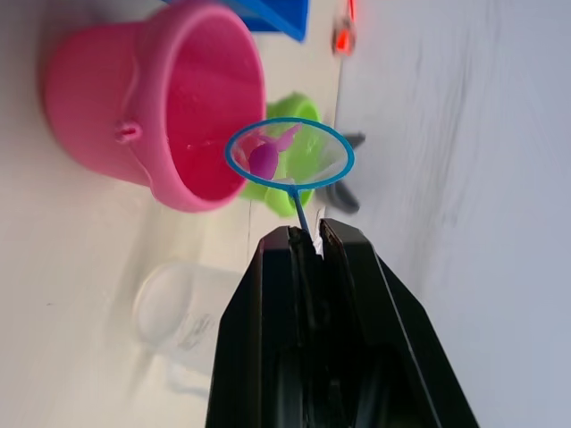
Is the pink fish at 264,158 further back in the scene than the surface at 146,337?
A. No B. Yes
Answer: A.
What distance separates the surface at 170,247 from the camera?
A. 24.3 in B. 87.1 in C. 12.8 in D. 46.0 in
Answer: C.
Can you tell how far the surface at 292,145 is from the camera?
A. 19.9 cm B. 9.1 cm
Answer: A.
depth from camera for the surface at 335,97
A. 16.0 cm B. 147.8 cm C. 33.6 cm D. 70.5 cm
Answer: D.
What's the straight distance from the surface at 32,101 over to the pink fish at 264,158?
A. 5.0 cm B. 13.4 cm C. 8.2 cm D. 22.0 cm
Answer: B.
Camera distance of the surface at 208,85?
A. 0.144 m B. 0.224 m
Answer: B.
